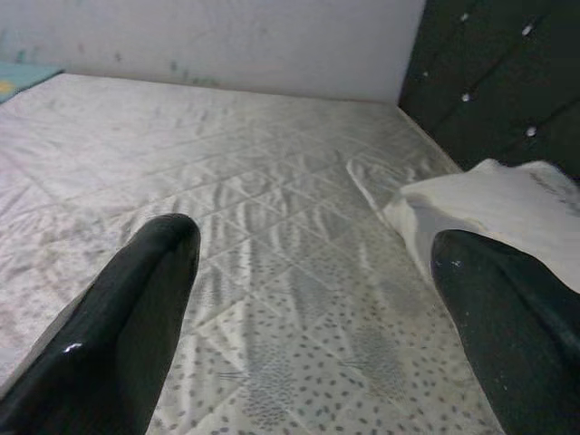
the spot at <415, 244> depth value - 63.5 centimetres
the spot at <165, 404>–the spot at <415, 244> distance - 45.0 centimetres
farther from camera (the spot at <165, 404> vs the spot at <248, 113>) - the spot at <248, 113>
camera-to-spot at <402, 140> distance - 113.5 centimetres
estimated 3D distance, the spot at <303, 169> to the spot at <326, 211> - 17.5 centimetres
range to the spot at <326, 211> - 76.3 centimetres
